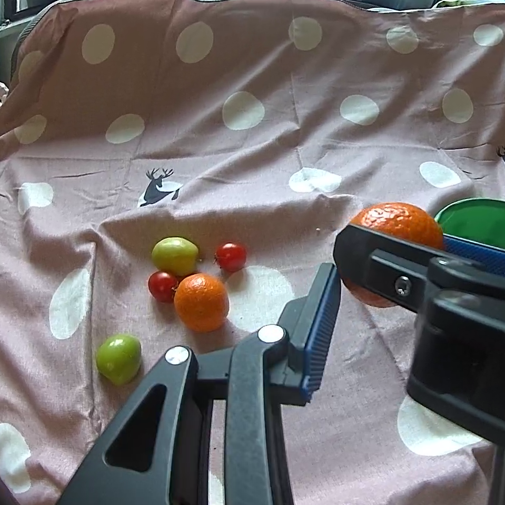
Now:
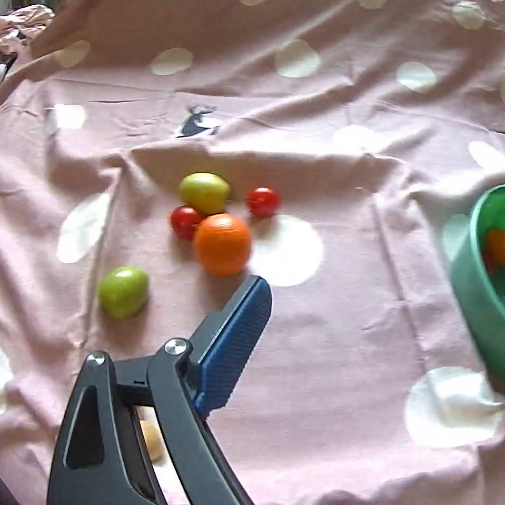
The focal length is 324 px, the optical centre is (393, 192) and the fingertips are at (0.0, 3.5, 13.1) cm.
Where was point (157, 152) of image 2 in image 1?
[126, 223]
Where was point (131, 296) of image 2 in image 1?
[127, 363]
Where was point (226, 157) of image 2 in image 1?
[190, 219]
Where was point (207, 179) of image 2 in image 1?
[176, 243]
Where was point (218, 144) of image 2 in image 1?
[180, 207]
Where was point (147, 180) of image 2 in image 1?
[121, 251]
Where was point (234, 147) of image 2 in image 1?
[196, 208]
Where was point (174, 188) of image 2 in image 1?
[147, 255]
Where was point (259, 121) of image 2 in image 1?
[215, 179]
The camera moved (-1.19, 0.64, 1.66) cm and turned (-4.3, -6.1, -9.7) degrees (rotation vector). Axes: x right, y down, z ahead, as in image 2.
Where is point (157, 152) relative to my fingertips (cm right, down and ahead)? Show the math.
Match in image 1: (126, 223)
Lens distortion: too large to triangulate
Depth ≈ 23.4 cm
Right of the camera ≈ -21.3 cm
Down from the camera ≈ -3.6 cm
From the fingertips = (right, down, depth) − fingertips = (-21.3, -3.6, 23.4) − (0.0, 3.5, 13.1) = (-21.3, -7.1, 10.3) cm
Between the fingers? no
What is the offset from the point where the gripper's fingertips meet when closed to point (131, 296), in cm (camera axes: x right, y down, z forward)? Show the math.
Match in image 1: (127, 363)
Lens distortion: too large to triangulate
Depth ≈ 15.5 cm
Right of the camera ≈ -17.6 cm
Down from the camera ≈ 7.0 cm
From the fingertips = (right, down, depth) − fingertips = (-17.6, 7.0, 15.5) − (0.0, 3.5, 13.1) = (-17.6, 3.5, 2.4) cm
Between the fingers? no
